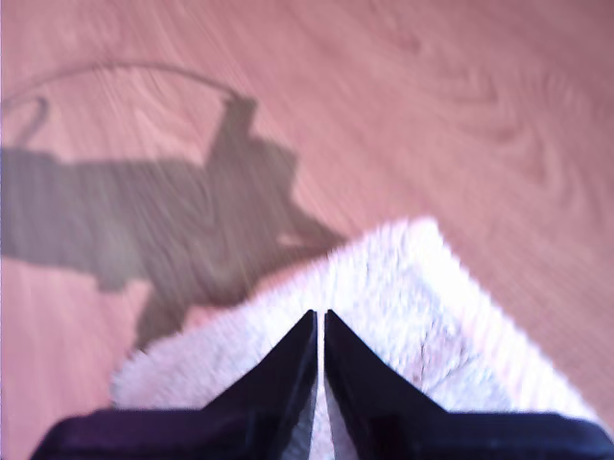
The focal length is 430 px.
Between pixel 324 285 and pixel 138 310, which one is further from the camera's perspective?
pixel 138 310

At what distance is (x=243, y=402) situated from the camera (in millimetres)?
80

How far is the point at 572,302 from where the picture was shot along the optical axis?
0.599 ft

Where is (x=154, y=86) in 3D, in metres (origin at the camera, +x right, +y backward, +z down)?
(-0.106, -0.293, -0.098)

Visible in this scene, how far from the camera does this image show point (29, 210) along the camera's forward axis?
24.9cm

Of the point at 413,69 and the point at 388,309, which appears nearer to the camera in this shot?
the point at 388,309

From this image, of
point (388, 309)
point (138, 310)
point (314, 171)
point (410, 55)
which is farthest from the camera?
point (410, 55)

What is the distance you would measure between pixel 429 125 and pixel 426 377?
14.4cm

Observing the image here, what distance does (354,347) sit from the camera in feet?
0.341

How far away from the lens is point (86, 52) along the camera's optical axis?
0.323m

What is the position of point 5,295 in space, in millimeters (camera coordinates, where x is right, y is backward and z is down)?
(-156, -221, 32)

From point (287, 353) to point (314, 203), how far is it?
0.133 metres

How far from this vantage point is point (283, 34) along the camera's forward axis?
305 mm

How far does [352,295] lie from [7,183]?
8.88 inches

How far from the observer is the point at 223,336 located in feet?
0.556

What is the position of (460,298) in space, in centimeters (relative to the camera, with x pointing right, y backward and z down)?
(5.9, -17.3, 2.6)

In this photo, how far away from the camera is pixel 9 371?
0.199 metres

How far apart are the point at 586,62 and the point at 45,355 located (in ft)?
1.073

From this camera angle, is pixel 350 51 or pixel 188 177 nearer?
pixel 188 177

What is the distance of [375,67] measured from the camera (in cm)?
27.5

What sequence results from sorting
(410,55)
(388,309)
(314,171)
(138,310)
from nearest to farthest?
(388,309) → (138,310) → (314,171) → (410,55)

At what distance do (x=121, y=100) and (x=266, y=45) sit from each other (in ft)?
0.341

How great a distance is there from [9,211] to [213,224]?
12.5cm
